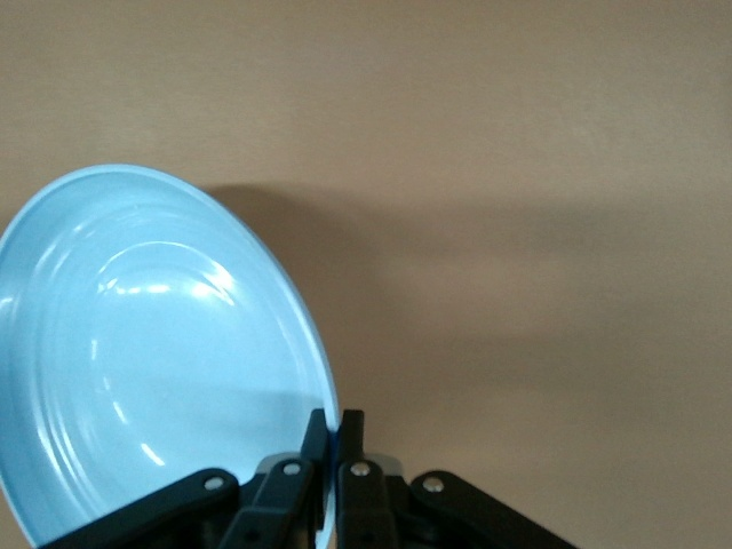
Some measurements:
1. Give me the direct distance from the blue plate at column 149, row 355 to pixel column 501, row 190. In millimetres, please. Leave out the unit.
198
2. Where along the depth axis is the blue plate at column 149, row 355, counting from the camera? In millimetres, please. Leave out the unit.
201
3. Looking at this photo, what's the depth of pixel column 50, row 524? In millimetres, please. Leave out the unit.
206
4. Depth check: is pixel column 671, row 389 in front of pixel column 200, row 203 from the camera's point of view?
No.
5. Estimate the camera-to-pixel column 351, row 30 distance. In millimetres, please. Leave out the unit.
227
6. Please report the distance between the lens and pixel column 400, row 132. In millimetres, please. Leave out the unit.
238
